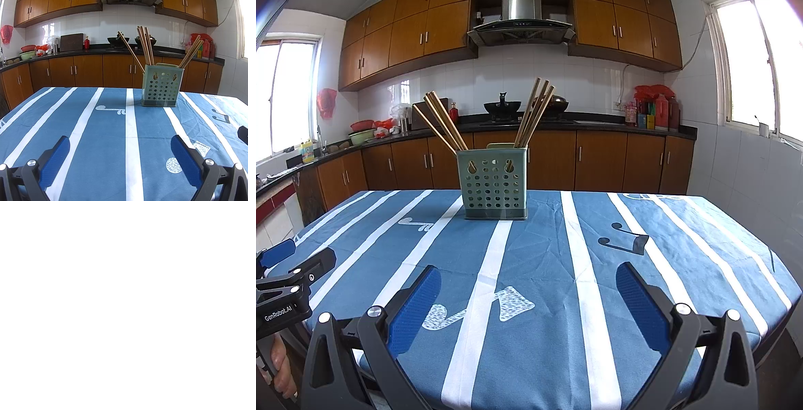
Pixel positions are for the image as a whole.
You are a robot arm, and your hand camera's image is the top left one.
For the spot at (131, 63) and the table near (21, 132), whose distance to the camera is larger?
The spot at (131, 63).
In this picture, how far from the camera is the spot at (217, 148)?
22 cm.
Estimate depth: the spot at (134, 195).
14 cm.
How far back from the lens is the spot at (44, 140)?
23 cm.
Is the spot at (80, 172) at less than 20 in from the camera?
Yes.
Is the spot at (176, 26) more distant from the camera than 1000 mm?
Yes.
